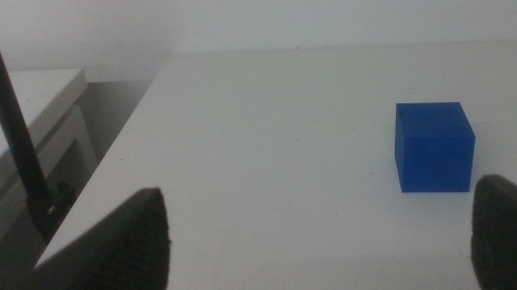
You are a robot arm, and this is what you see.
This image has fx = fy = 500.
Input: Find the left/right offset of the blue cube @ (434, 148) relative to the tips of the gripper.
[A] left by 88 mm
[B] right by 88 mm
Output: B
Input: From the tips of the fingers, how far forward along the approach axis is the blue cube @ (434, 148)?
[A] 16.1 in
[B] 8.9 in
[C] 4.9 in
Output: B
